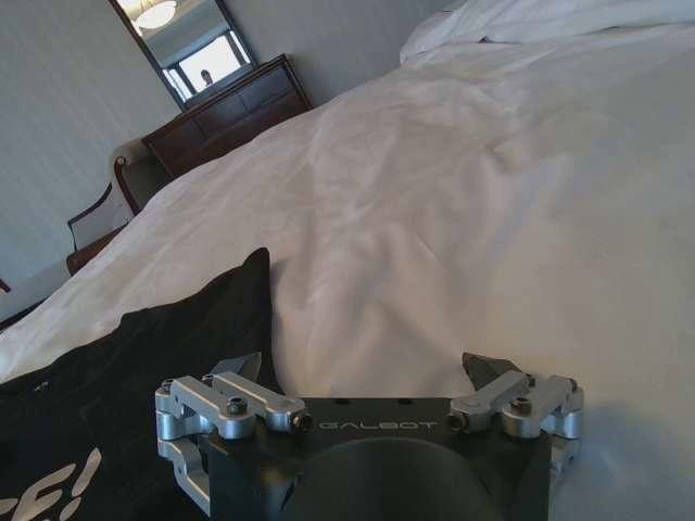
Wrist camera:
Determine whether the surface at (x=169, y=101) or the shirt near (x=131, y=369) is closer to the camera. That would be the shirt near (x=131, y=369).
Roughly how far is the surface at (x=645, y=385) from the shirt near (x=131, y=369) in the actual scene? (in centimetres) Around 35.4 centimetres, point to point.
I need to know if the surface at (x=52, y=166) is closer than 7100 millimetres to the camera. Yes.
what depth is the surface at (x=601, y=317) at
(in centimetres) Maybe 18.0 centimetres.
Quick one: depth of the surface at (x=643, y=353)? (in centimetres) I'd estimate 16.0 centimetres.
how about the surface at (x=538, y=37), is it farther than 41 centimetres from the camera Yes.
